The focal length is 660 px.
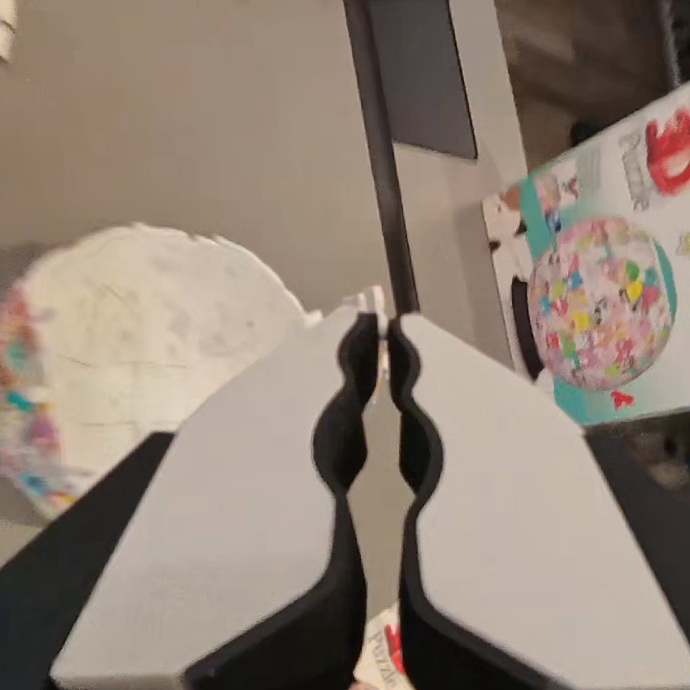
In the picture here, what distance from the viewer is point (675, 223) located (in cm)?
40.3

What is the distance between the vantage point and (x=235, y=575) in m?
0.073

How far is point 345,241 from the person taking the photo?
0.445 m

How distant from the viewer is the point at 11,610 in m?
0.070

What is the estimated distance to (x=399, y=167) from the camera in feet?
1.616

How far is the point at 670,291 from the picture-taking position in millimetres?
406

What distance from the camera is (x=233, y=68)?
427mm

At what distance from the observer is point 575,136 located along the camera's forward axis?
1.929 meters

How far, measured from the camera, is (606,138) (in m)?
0.442
